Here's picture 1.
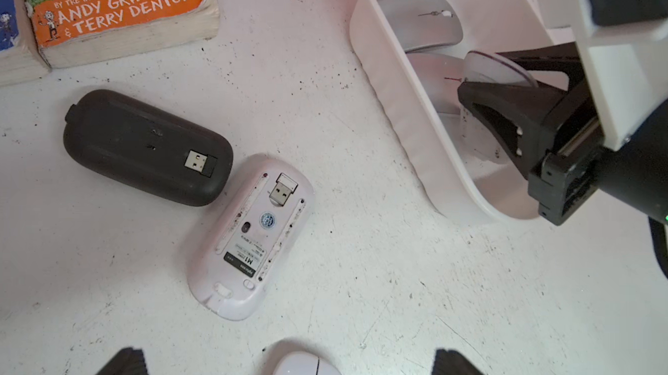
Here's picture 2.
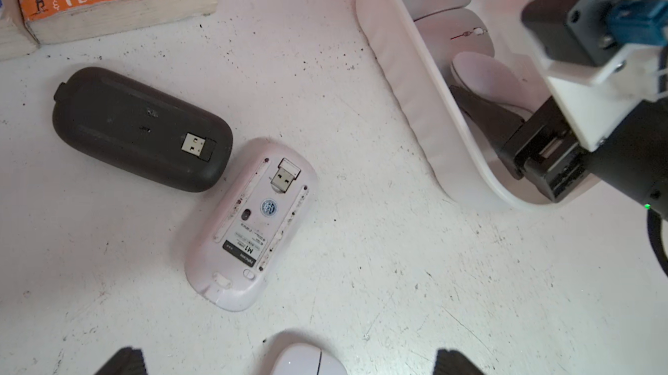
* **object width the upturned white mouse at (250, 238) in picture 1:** 2.1 in.
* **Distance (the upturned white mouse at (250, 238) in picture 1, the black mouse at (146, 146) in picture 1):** 3.7 in.
